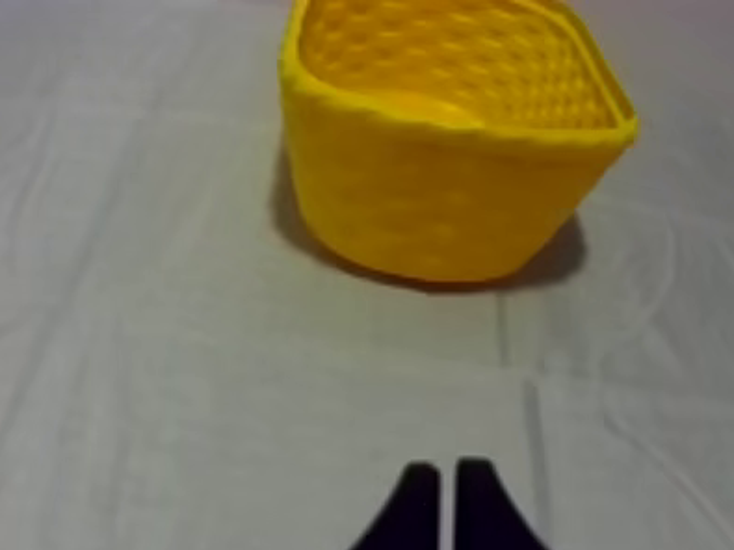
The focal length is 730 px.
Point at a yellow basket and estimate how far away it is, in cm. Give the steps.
Pixel: (452, 181)
Endpoints: (287, 141), (630, 141)
Size in pixels = 630 - 287 = 343 px
True size ~ 16.0 cm
Distance = focal length * true size / size in pixels = 730 * 16.0 / 343 = 34.1 cm
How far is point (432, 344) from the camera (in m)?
0.348
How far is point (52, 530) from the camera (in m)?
0.235
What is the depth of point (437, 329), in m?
0.355
